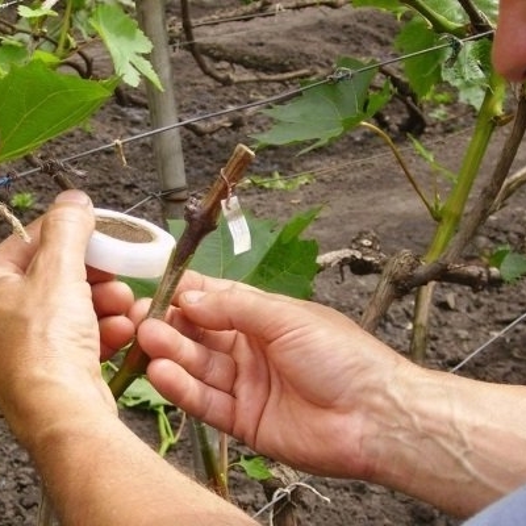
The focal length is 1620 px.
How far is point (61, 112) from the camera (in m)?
1.021
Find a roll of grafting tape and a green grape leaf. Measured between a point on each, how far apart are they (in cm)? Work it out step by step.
Roll of grafting tape: at (128, 246), depth ≈ 105.6 cm
Green grape leaf: at (255, 263), depth ≈ 120.1 cm
Difference across the image ≈ 9.1 cm
Depth difference = 120.1 - 105.6 = 14.5 cm
Total distance = √(difference across the image² + depth difference²) = √(9.1² + 14.5²) = 17.1 cm
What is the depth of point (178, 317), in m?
1.139
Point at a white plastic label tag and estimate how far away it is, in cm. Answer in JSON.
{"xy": [237, 224], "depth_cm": 104.3}
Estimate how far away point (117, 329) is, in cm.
109.4
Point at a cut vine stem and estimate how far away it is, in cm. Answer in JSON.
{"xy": [182, 258], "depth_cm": 100.7}
